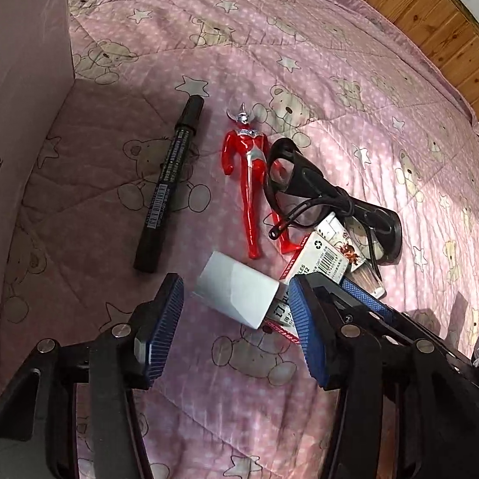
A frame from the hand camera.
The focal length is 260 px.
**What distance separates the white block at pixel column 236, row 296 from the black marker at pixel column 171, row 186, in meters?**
0.08 m

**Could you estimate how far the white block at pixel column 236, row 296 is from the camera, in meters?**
0.14 m

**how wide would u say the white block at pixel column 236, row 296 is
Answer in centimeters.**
3 cm

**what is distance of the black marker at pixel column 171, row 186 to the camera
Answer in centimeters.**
16 cm

